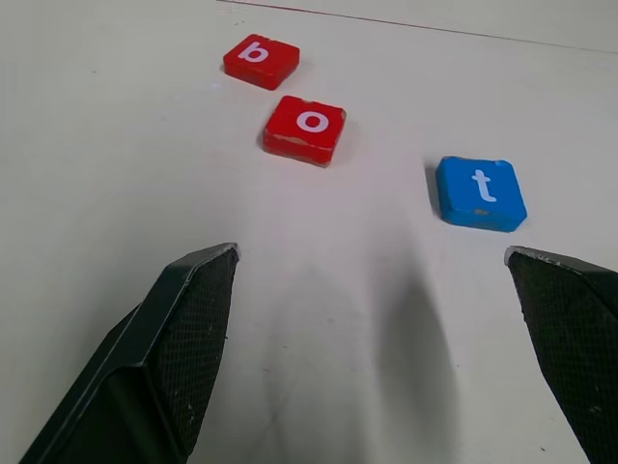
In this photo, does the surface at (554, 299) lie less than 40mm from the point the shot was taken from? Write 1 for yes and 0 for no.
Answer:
0
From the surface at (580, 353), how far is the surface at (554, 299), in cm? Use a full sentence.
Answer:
A string stretched from the surface at (580, 353) to the surface at (554, 299) would measure 1.2cm.
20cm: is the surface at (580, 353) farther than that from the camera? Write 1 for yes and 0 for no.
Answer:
0
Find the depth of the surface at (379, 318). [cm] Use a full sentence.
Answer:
The camera sees the surface at (379, 318) at a depth of 13.2cm.
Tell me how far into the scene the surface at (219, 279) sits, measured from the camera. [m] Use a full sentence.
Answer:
The depth of the surface at (219, 279) is 0.089m.
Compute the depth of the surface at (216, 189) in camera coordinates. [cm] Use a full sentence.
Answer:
The surface at (216, 189) lies at roughly 16.0cm from the camera.
